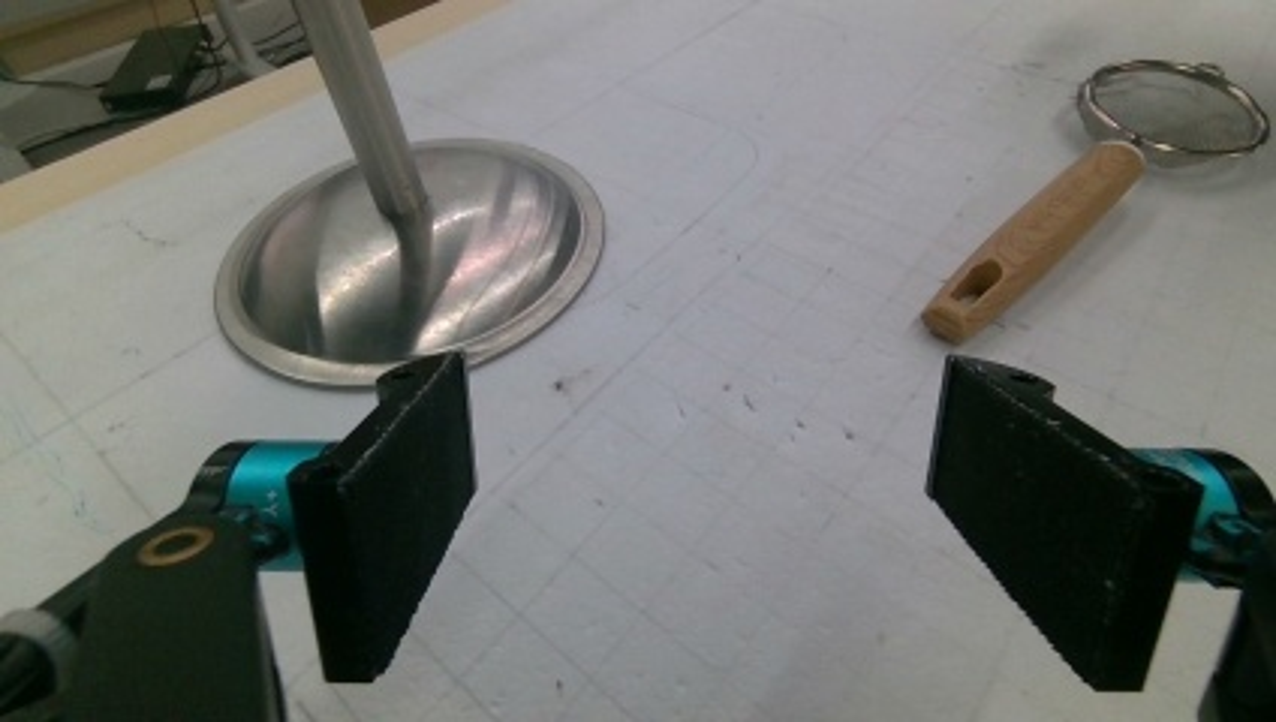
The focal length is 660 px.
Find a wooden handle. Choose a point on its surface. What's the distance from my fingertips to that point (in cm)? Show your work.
Where the fingertips would meet: pixel (694, 404), depth ≈ 11.4 cm
Wooden handle: pixel (1033, 239), depth ≈ 22.2 cm
Ahead = object depth - fingertip depth = 22.2 - 11.4 = 10.8 cm
Right of the fingertips ≈ 12.5 cm
Down from the fingertips ≈ -4.9 cm
Total distance = √(ahead² + right² + down²) = √(10.8² + 12.5² + (-4.9)²) = 17.2 cm
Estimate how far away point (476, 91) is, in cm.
34.5
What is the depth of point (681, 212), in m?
0.27
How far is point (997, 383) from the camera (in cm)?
8.7
